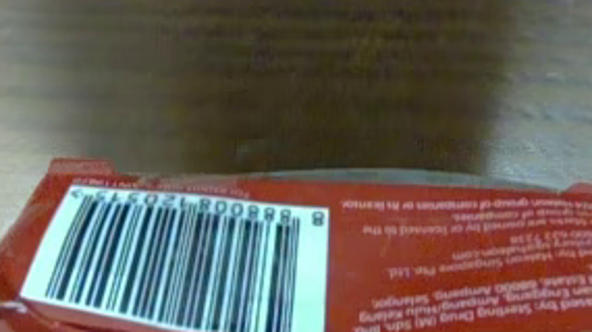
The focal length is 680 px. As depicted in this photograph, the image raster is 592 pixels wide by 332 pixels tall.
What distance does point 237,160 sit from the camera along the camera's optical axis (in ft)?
0.376

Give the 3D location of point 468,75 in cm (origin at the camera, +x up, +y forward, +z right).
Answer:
(1.4, 10.7, 2.6)

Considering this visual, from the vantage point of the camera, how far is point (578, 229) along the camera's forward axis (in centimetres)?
6.6

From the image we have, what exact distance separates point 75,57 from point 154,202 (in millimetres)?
52

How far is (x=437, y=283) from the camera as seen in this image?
0.060 meters

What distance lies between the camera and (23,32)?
108 mm

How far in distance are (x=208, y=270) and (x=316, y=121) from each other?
5.4 centimetres

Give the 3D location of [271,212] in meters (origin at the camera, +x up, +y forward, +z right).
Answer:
(-0.005, 0.066, -0.002)

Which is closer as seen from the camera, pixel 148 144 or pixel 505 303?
pixel 505 303

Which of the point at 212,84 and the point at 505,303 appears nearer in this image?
the point at 505,303

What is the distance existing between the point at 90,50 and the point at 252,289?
0.064m

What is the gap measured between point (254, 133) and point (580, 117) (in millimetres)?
52

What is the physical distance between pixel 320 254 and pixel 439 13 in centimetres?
5.4

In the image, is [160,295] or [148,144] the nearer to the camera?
[160,295]

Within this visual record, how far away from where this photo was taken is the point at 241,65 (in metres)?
0.108

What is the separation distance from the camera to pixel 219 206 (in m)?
0.066

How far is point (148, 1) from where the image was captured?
10.5 centimetres

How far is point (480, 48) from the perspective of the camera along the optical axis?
0.344 ft

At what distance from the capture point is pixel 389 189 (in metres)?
0.069

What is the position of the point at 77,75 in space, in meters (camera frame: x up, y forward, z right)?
(0.014, 0.110, -0.035)
